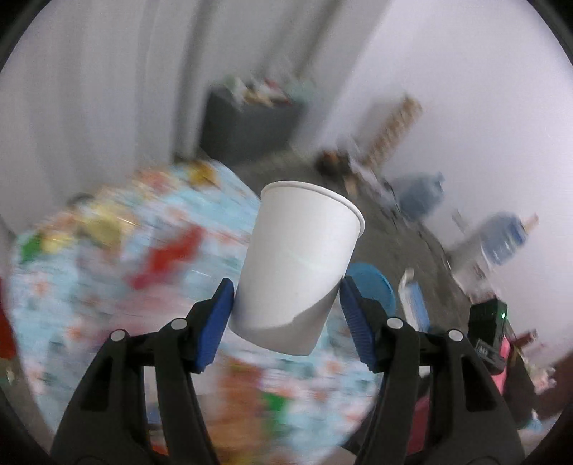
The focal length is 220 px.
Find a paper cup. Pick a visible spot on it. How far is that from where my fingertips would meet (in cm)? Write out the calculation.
Where the fingertips would meet: pixel (287, 287), depth ≈ 13.1 cm
Paper cup: pixel (307, 230), depth ≈ 9.5 cm
Ahead = object depth - fingertip depth = 9.5 - 13.1 = -3.6 cm
Right of the fingertips ≈ 0.9 cm
Down from the fingertips ≈ -3.5 cm
Total distance = sqrt(ahead^2 + right^2 + down^2) = sqrt((-3.6)^2 + 0.9^2 + (-3.5)^2) = 5.1 cm
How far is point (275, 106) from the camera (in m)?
1.073
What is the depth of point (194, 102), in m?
0.901
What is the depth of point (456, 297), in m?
1.311
